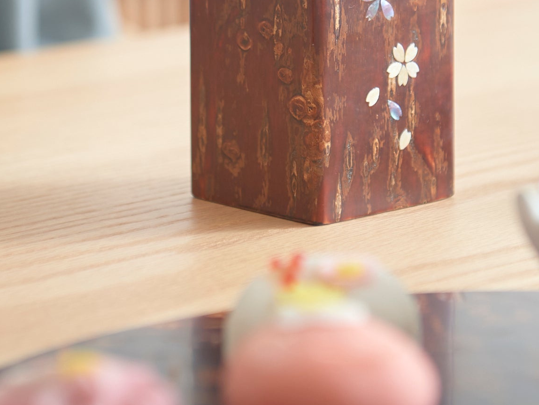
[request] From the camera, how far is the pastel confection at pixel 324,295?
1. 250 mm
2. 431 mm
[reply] 2. 431 mm
